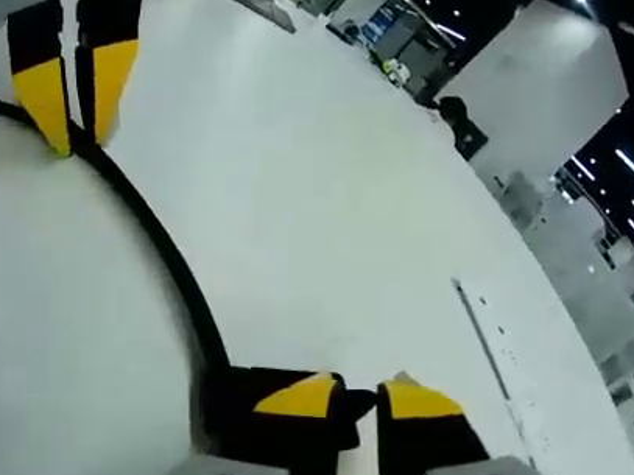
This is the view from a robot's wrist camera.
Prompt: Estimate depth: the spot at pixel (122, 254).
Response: 10.8 centimetres

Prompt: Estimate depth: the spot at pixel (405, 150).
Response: 50.5 centimetres

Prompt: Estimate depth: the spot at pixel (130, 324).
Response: 9.5 centimetres

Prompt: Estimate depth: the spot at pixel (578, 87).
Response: 197.2 centimetres

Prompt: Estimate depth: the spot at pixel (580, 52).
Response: 179.5 centimetres

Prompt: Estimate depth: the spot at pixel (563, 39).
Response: 194.1 centimetres

